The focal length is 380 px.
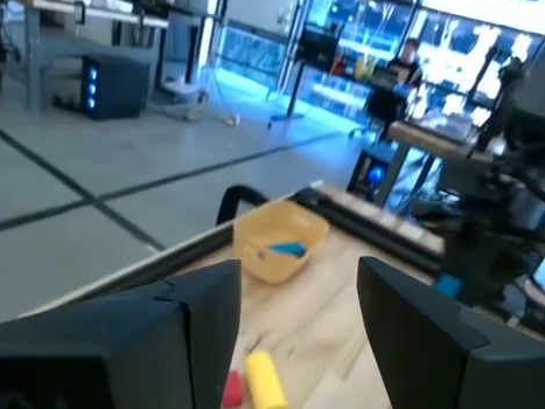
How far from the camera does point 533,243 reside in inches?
12.82

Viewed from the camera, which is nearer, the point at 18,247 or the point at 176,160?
the point at 18,247

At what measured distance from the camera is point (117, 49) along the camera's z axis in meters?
3.307

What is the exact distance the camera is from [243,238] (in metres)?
0.521

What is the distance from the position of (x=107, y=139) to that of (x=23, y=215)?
47.35 inches

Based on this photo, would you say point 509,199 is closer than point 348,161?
Yes

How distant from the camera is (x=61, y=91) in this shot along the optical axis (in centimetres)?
324.9

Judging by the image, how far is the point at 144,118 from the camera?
3518 millimetres

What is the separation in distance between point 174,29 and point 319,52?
1658mm

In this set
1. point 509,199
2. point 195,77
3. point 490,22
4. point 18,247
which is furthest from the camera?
point 195,77

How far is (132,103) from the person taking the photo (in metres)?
3.335

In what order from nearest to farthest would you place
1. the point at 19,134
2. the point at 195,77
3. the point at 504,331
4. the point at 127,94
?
the point at 504,331
the point at 19,134
the point at 127,94
the point at 195,77

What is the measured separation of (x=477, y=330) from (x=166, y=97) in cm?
431.6

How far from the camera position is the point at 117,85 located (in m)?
3.138

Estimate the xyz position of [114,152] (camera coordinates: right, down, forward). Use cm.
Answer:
(-114.5, -37.6, 271.6)

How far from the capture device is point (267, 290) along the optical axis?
51.5cm

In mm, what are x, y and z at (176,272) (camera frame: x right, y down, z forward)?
(-127, 91, 498)

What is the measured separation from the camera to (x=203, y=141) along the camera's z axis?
336.8 cm

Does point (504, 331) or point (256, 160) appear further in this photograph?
point (256, 160)

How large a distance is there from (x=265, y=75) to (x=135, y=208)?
3.398 m

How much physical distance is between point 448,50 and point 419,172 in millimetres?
1805

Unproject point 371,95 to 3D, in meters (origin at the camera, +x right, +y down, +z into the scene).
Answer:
(1.073, -1.183, 4.136)

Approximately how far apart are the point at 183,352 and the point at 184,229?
2.076 m
